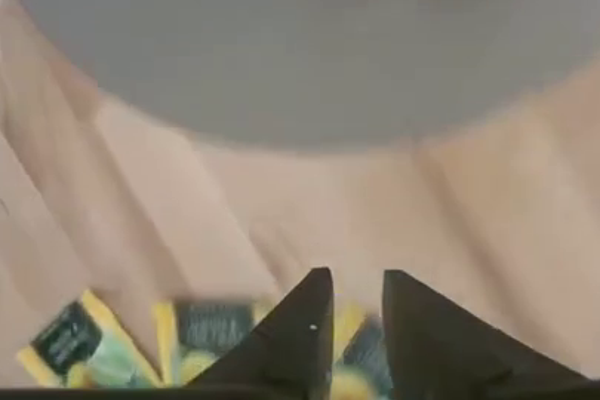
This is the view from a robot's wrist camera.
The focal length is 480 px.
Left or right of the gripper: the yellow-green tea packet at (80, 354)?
left

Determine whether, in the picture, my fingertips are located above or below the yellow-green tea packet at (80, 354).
above

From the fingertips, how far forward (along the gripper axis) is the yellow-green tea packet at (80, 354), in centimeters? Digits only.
12.6

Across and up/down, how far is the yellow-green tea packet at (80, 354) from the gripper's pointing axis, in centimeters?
14.3 left / 11.5 down

